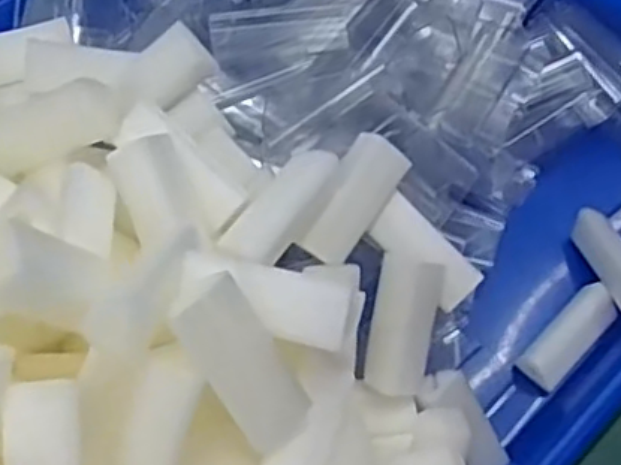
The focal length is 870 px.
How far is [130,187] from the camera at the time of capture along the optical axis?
0.864 ft

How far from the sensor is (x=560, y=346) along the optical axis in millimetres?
343

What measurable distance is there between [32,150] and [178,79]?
0.053m

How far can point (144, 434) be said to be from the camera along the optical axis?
0.226m

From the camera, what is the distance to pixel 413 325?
0.294 m

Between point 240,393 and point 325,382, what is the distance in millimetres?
32

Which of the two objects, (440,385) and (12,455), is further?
(440,385)

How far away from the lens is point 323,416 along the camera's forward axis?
0.246m

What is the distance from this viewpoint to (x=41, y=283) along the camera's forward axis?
20.4 cm

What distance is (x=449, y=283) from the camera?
0.295 meters

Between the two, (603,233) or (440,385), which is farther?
(603,233)

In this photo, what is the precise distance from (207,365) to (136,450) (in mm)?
31

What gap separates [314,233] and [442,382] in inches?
2.76

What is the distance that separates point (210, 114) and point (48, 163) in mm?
55

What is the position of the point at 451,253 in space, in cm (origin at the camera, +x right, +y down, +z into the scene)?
(4.8, 0.7, 29.6)

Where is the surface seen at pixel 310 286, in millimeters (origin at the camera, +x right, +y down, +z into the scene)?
(0, 14, 227)

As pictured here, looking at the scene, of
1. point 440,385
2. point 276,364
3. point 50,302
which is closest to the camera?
point 50,302

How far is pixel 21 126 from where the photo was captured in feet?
0.915

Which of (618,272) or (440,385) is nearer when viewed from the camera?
(440,385)

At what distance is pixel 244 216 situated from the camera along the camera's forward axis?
27.3cm

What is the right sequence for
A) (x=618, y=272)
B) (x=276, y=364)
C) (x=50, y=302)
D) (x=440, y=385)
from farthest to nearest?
(x=618, y=272) > (x=440, y=385) > (x=276, y=364) > (x=50, y=302)

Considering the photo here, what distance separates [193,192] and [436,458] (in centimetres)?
11.0

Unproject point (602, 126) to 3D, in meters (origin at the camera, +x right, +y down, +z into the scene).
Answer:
(0.133, -0.048, 0.393)
